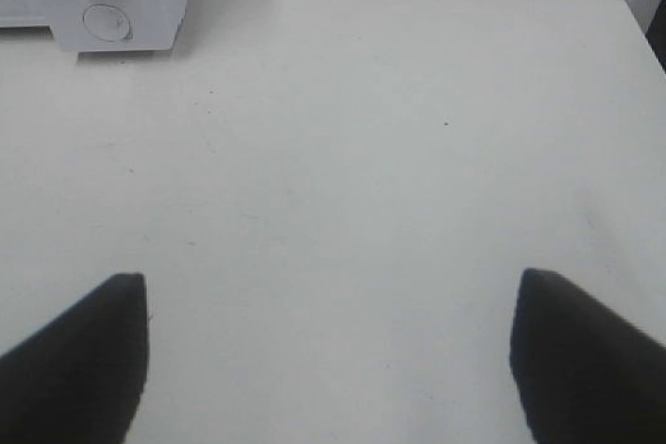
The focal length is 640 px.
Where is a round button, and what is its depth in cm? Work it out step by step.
Pixel: (107, 23)
Endpoints: (84, 22), (129, 22)
Size in pixels = 129 - 84 = 45 px
Actual size: about 3.5 cm
Depth = focal length * actual size / size in pixels = 640 * 3.5 / 45 = 49.8 cm
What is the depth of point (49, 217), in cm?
43.6
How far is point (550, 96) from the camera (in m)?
0.504
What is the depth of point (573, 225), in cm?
42.3
